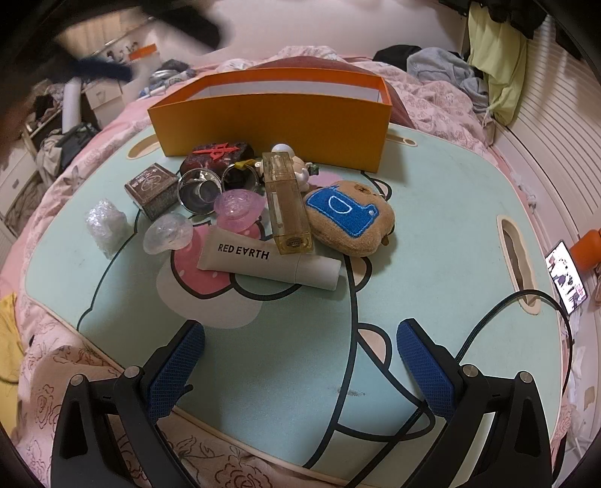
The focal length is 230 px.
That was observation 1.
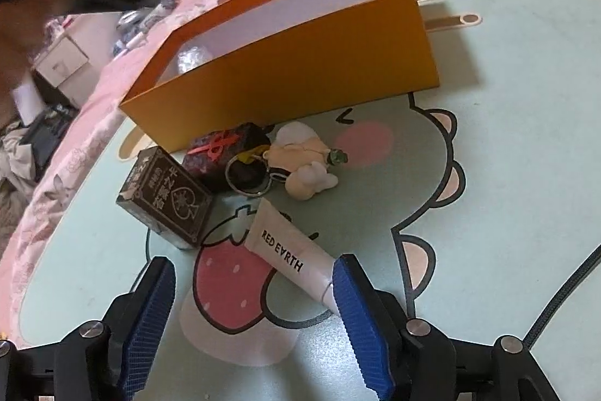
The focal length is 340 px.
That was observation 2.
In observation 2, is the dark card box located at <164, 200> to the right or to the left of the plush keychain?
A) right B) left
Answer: B) left
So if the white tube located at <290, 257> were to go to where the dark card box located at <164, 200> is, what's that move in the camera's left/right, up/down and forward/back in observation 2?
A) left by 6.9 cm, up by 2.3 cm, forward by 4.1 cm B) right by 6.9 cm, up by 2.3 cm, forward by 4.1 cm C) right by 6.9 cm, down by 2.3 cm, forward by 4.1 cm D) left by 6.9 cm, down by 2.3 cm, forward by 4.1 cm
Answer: A) left by 6.9 cm, up by 2.3 cm, forward by 4.1 cm
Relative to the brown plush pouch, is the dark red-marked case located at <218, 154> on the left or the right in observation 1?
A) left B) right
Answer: A) left
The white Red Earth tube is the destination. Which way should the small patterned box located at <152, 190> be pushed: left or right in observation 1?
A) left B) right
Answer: B) right
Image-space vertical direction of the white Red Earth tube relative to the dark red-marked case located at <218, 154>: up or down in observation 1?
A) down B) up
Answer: A) down
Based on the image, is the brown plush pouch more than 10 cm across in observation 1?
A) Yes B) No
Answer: B) No
